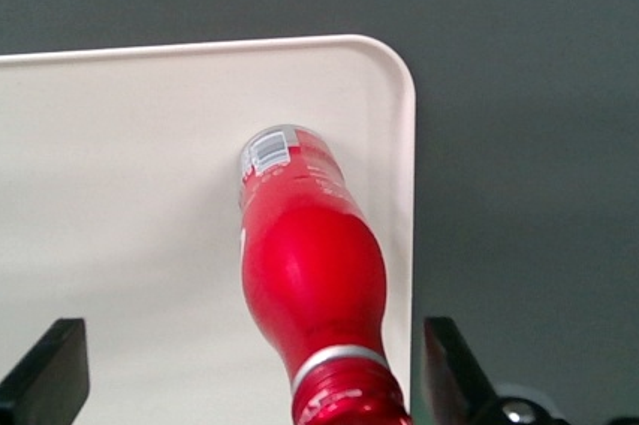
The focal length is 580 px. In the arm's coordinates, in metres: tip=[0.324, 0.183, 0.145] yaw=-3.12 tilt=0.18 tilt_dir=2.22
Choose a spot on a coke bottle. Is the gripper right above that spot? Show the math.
Coke bottle: pixel (315, 289)
Going straight down, the gripper lands at: (243, 257)
Error right in the image ~ 0.019 m
Error up in the image ~ 0.003 m
Image right, in the arm's axes = (cos(yaw), sin(yaw)) = (cos(-3.12), sin(-3.12)) = (-1.000, -0.022)
Image up, in the arm's axes = (-sin(yaw), cos(yaw)) = (0.022, -1.000)
Move = error right * image right + error up * image up = 0.019 * (-1.000, -0.022) + 0.003 * (0.022, -1.000) = (-0.019, -0.003) m
New position = tip + move = (0.324, 0.183) + (-0.019, -0.003) = (0.305, 0.180) m
Distance to move = sqrt((-0.019)**2 + (-0.003)**2) = 0.019 m
Lined up (within 0.02 m)? 0.019 < 0.02, so yes
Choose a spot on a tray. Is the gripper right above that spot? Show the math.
Tray: pixel (24, 222)
Going straight down, the gripper lands at: (243, 257)
Error right in the image ~ -0.110 m
Error up in the image ~ -0.030 m, ignoring height (the point only appears above the landing spot because of the viewpoint)
Image right, in the arm's axes = (cos(yaw), sin(yaw)) = (cos(-3.12), sin(-3.12)) = (-1.000, -0.022)
Image up, in the arm's axes = (-sin(yaw), cos(yaw)) = (0.022, -1.000)
Move = error right * image right + error up * image up = -0.110 * (-1.000, -0.022) + (-0.030) * (0.022, -1.000) = (0.109, 0.032) m
New position = tip + move = (0.324, 0.183) + (0.109, 0.032) = (0.433, 0.215) m
Distance to move = sqrt(0.109**2 + 0.032**2) = 0.114 m
Lined up (within 0.02 m)? 0.114 >= 0.02, so no
